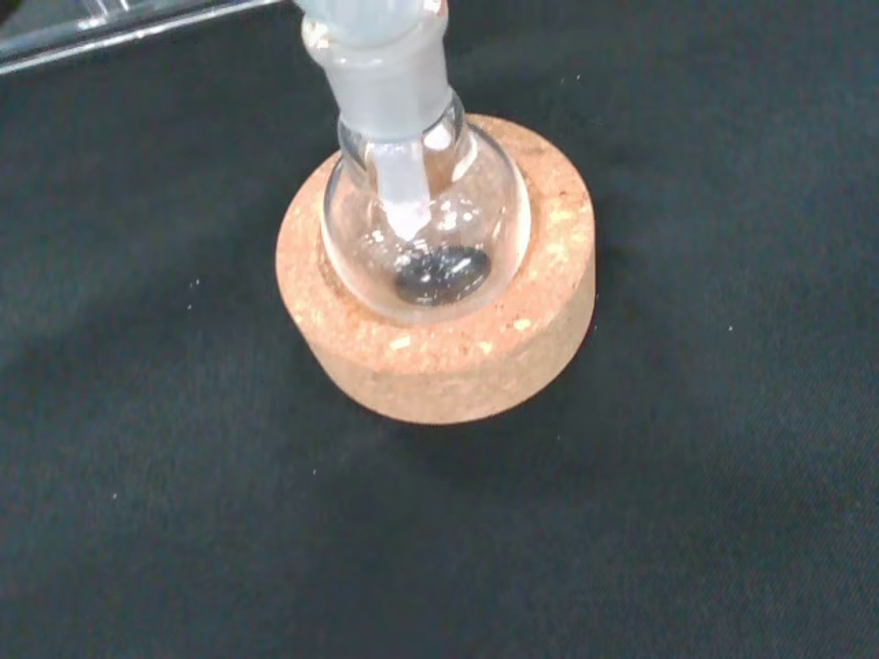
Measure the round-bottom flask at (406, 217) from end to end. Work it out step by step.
Physical span ≈ 4.8 cm
Opposite edges: (323, 237), (526, 190)
Span in pixels = √((526 − 323)² + (237 − 190)²) = 208 px
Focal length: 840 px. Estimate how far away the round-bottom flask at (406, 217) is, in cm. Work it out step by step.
Depth = focal length × physical span / span in pixels = 840 × 4.8 / 208 = 19.4 cm
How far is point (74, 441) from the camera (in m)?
0.223
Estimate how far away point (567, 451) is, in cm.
19.9
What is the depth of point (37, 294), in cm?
25.1
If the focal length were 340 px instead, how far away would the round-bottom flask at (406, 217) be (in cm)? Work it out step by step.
Depth = focal length × physical span / span in pixels = 340 × 4.8 / 208 = 7.8 cm
